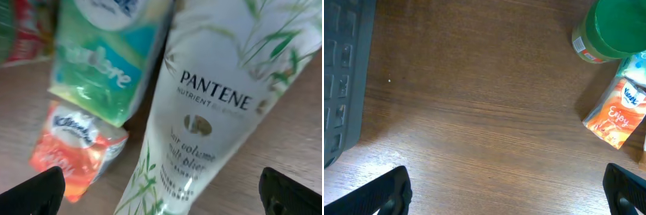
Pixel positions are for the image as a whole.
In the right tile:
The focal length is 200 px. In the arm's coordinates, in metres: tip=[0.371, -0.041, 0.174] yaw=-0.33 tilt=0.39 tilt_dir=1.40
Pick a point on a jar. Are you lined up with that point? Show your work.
Jar: at (623, 26)
Going straight down, the gripper lands at: (516, 121)
Error right in the image: about 0.099 m
Error up in the image: about 0.100 m
Image right, in the arm's axes = (cos(yaw), sin(yaw)) = (cos(-0.33), sin(-0.33)) = (0.946, -0.324)
Image up, in the arm's axes = (-sin(yaw), cos(yaw)) = (0.324, 0.946)
Move = error right * image right + error up * image up = 0.099 * (0.946, -0.324) + 0.100 * (0.324, 0.946) = (0.126, 0.063) m
Target = tip + move = (0.371, -0.041) + (0.126, 0.063) = (0.497, 0.022) m
Length of the move = sqrt(0.126^2 + 0.063^2) = 0.141 m
Lined up (within 0.02 m)? 0.141 >= 0.02, so no
